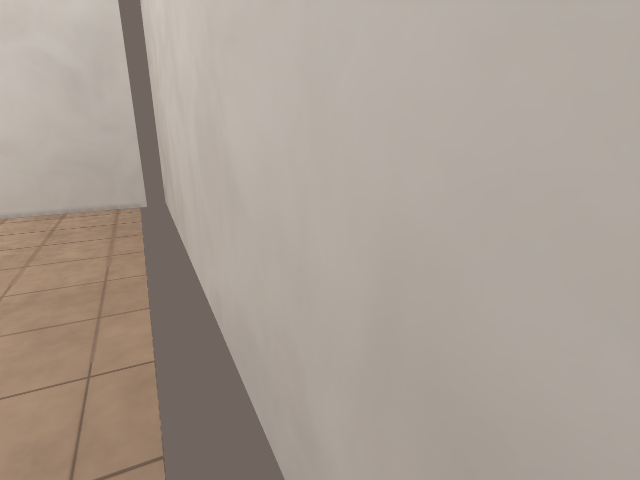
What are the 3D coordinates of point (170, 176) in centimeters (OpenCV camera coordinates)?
(-87.5, -37.2, 215.4)

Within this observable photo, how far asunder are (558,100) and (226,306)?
3.007ft

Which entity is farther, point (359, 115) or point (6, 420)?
point (6, 420)

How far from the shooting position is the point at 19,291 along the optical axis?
1389mm

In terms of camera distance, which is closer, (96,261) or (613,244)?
(613,244)

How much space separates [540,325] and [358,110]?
0.197 meters

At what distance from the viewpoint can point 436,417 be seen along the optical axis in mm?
251

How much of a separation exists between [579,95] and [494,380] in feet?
0.479

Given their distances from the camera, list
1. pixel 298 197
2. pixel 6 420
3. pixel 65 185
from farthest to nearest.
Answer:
pixel 65 185
pixel 6 420
pixel 298 197

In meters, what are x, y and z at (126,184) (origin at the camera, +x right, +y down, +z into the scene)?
(-1.433, -0.411, 2.725)

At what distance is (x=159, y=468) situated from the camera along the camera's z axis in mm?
673

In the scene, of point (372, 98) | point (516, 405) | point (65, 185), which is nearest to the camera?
point (516, 405)

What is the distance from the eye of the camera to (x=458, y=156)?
20.5 centimetres

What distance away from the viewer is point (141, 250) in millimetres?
1846

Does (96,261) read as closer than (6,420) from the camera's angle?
No

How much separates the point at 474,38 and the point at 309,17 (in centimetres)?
20.8

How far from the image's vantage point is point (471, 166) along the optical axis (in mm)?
198

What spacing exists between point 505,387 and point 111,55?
303.8 centimetres

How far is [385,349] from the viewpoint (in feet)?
0.979

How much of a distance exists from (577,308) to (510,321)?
3.6cm

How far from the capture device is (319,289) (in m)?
0.403

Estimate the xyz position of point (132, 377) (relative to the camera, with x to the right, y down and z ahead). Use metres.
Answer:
(-0.467, 0.342, 0.915)

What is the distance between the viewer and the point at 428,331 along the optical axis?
0.811 ft
